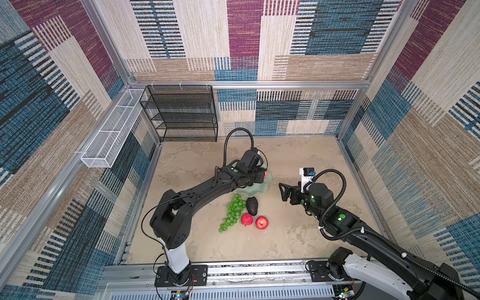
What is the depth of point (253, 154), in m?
0.668
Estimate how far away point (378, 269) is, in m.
0.558
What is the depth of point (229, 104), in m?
1.095
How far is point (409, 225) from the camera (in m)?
0.762
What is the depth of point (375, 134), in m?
0.943
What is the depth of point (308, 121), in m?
1.193
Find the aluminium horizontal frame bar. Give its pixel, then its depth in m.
(282, 83), 1.008 m
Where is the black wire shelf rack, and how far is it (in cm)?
(178, 113), 113.0 cm
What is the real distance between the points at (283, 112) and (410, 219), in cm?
77.1
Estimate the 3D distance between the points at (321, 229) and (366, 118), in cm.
73.7
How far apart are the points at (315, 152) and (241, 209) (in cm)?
58.6
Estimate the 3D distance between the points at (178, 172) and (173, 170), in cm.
2.8
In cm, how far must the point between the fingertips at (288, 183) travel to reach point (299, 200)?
11.1
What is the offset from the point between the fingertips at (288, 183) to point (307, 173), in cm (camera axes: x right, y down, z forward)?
3.5, -5.3, -12.0
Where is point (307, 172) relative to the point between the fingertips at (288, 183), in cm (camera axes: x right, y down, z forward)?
3.6, -5.8, -12.1
